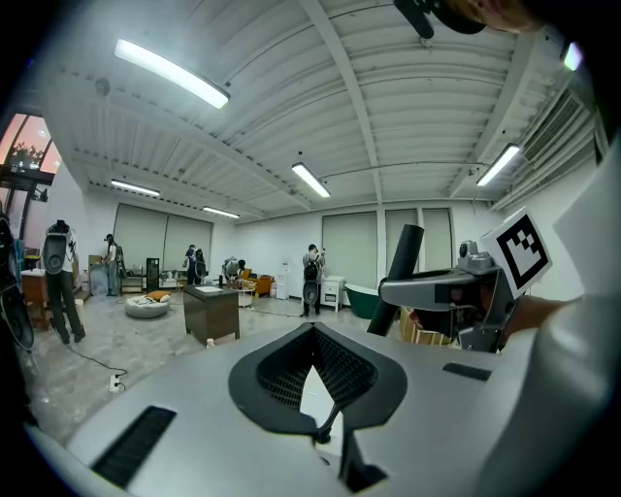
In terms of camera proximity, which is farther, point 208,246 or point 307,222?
point 208,246

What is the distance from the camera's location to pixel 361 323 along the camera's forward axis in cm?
274.5

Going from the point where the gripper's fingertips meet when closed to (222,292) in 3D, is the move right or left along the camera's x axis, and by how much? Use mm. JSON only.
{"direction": "left", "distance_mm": 1149}

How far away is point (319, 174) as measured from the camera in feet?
9.315

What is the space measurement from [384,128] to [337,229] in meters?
2.833

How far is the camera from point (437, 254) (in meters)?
2.875

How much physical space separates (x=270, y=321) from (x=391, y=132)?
149.30 inches

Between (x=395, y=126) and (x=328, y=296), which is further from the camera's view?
(x=328, y=296)

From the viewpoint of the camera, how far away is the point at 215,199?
3.661m

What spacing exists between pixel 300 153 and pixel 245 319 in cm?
324.0

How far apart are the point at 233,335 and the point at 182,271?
13.647ft

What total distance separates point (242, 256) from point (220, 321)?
4662mm

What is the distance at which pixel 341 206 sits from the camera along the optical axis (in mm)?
3868

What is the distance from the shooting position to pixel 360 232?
12.579 ft

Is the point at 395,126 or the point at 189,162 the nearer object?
the point at 395,126

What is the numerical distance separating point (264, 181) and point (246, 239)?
3625 mm

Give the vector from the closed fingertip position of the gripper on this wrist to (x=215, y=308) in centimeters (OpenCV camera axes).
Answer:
(-115.4, 65.6, 140.4)

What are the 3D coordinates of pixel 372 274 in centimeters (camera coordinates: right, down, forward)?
(156.9, 64.8, 361.1)

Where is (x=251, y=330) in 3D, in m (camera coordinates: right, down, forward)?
(-1.021, 1.397, 2.232)

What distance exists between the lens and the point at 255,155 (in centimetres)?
222.0

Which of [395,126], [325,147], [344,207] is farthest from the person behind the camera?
[344,207]

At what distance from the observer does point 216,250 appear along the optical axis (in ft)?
17.481

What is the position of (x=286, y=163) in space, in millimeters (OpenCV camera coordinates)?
(-459, -1599, 2492)

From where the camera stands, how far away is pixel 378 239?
355.3 centimetres

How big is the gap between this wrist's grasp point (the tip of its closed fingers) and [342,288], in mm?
3737

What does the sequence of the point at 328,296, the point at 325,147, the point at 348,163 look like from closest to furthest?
1. the point at 325,147
2. the point at 348,163
3. the point at 328,296

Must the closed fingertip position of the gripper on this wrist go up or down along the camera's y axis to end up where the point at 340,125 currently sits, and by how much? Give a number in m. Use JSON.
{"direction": "up", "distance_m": 1.695}
